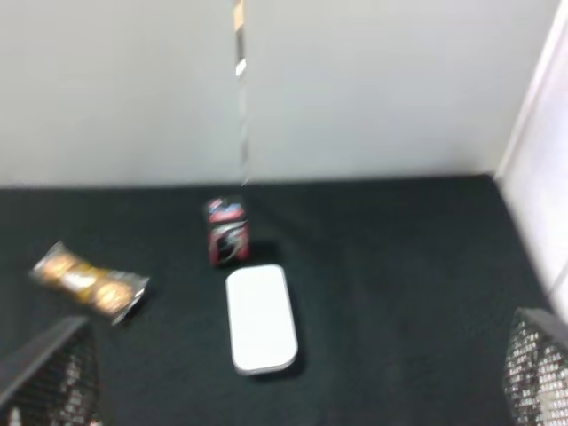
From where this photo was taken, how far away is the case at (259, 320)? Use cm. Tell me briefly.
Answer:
59.0 centimetres, roughly.
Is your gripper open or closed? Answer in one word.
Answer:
Open
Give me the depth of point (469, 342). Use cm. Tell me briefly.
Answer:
About 60.2 centimetres.
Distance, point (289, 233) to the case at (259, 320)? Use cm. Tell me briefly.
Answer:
They're about 16.0 centimetres apart.
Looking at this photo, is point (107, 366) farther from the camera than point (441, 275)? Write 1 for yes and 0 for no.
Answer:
0
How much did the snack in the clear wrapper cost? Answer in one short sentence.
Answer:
I can't tell its price from the photo.
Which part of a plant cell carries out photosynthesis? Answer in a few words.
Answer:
The chloroplasts
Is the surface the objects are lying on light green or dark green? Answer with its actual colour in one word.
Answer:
Black
